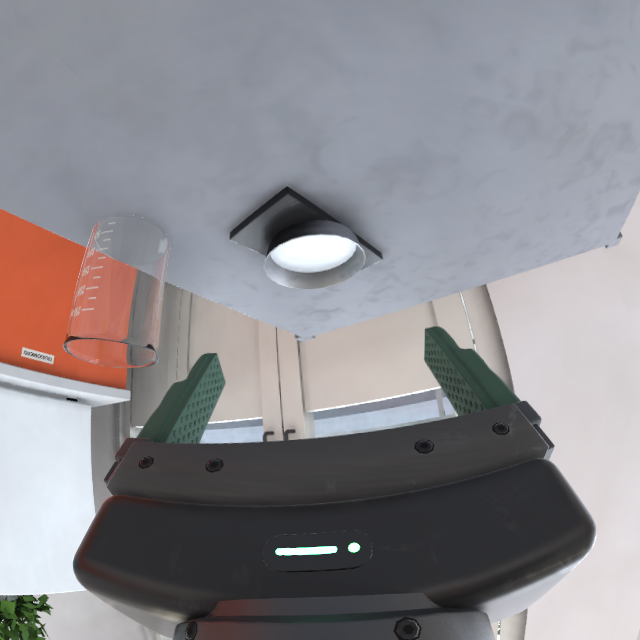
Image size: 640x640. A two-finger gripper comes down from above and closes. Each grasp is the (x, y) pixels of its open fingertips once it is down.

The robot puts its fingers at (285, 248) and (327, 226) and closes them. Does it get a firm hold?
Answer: No

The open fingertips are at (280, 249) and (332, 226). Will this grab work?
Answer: No

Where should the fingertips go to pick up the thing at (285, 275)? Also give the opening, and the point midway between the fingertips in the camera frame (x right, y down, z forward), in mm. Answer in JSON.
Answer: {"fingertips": [[263, 259], [354, 214]], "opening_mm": 90, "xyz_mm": [-12, -65, 240]}

